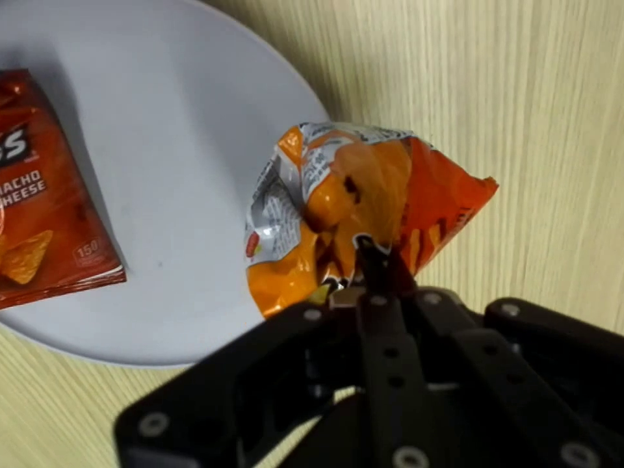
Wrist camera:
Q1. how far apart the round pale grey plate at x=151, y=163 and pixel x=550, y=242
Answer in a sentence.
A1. Between the round pale grey plate at x=151, y=163 and pixel x=550, y=242, the distance is 27.6 cm.

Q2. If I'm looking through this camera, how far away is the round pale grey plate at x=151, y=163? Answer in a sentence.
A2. The distance between the lens and the round pale grey plate at x=151, y=163 is 27.5 cm.

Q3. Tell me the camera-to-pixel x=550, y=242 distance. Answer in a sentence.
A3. The range from the camera to pixel x=550, y=242 is 34.4 cm.

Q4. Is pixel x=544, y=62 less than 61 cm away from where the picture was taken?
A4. yes

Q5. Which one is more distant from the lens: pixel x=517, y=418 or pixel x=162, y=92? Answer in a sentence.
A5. Of pixel x=517, y=418 and pixel x=162, y=92, the one sitting further away is pixel x=162, y=92.

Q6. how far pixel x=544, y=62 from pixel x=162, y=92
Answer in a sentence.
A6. As the crow flies, pixel x=544, y=62 to pixel x=162, y=92 is 21.0 cm.

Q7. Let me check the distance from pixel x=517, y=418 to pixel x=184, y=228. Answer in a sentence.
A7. The 3D distance between pixel x=517, y=418 and pixel x=184, y=228 comes to 25.5 cm.

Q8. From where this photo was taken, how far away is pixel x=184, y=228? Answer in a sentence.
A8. The z-distance from the camera to pixel x=184, y=228 is 30.3 cm.

